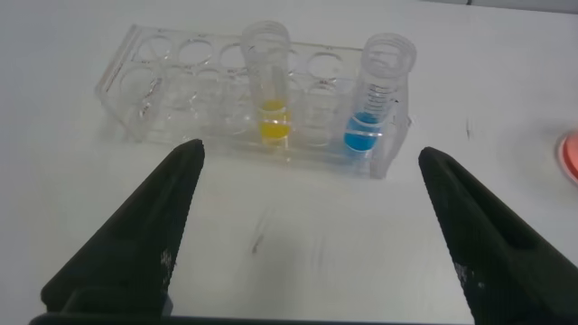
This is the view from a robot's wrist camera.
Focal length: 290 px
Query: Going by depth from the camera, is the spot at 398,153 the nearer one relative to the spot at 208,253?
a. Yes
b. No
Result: b.
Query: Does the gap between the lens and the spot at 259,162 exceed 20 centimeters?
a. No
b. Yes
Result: b.
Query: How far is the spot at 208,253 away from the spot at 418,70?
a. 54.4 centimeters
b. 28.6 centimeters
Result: b.
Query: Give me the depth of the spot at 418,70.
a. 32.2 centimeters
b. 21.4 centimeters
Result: a.
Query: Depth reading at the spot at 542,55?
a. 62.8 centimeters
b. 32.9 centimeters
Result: b.
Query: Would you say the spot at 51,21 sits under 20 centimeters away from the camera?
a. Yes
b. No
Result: b.
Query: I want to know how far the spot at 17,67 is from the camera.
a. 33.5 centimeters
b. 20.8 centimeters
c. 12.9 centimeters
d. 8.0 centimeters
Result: a.
